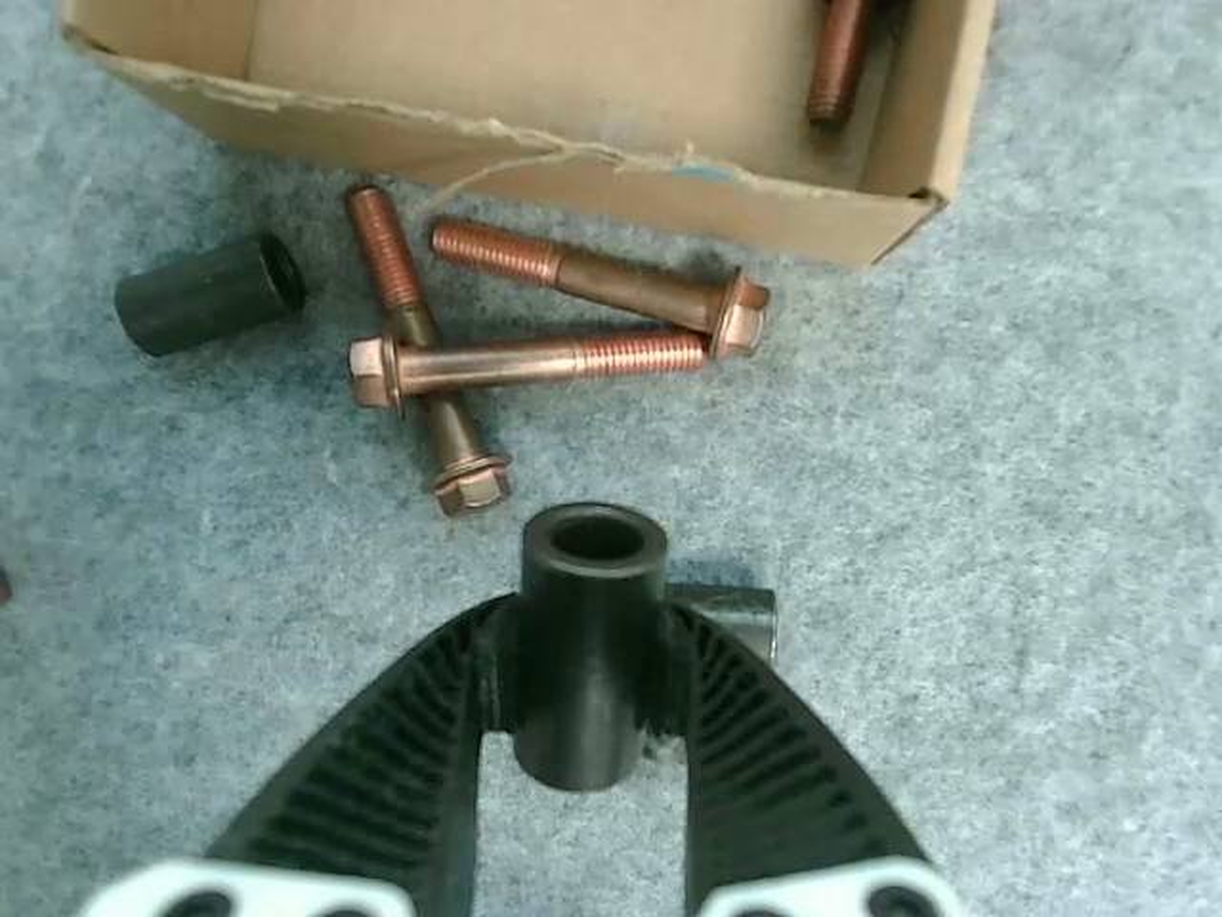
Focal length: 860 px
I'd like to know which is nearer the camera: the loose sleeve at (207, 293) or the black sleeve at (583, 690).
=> The black sleeve is closer to the camera.
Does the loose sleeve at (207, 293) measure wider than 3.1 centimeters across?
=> Nope.
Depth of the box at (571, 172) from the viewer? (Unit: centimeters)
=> I'd estimate 16.1 centimeters.
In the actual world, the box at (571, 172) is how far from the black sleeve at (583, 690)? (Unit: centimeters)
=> That's roughly 9.8 centimeters.
